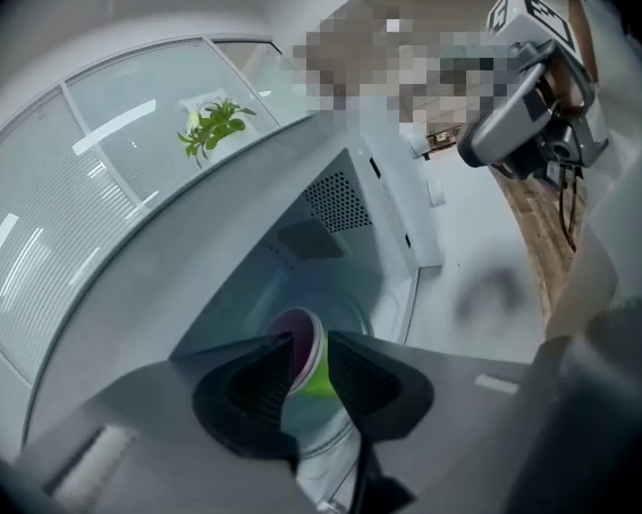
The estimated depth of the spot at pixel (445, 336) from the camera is 17.5 centimeters.
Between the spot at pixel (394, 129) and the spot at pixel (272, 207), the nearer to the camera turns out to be the spot at pixel (272, 207).
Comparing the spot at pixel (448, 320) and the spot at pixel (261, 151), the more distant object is the spot at pixel (448, 320).
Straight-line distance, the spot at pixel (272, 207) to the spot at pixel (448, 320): 23.9 centimeters.
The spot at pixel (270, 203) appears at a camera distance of 7.3 centimeters.
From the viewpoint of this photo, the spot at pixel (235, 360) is 6.5 centimeters away.
